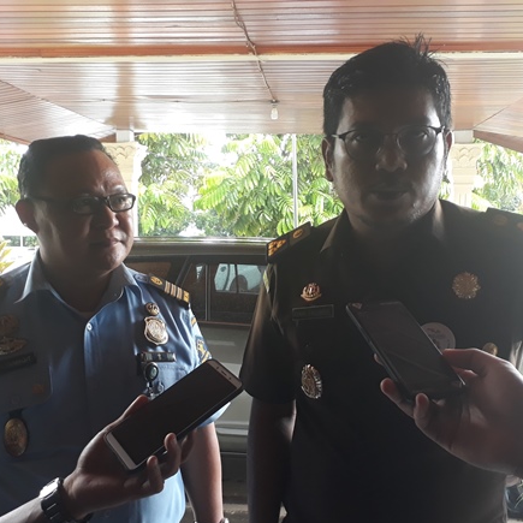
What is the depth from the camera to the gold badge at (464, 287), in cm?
79.0
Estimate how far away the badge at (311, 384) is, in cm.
84.0
